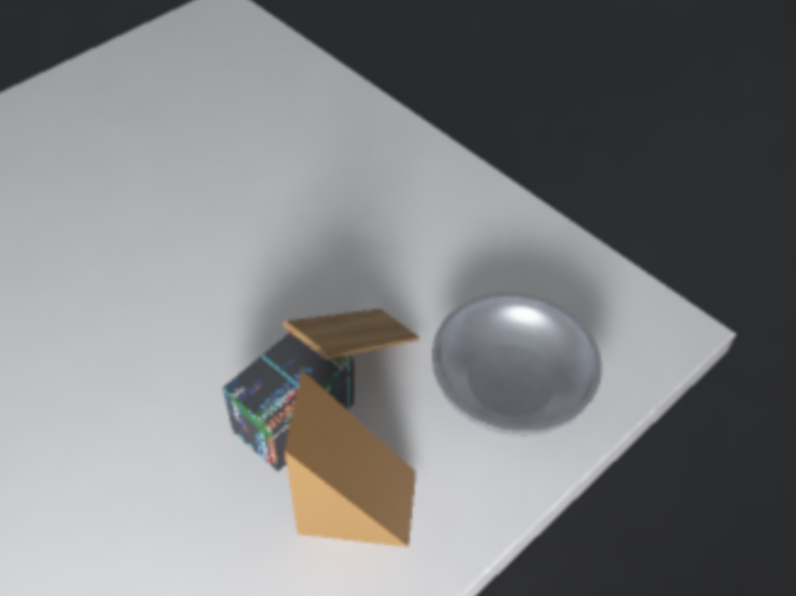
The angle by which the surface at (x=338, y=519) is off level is 90 degrees.
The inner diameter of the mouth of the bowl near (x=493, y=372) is 0.120 meters.
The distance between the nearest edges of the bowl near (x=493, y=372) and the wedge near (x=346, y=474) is 0.053 meters.
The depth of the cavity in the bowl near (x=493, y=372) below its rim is 0.030 meters.
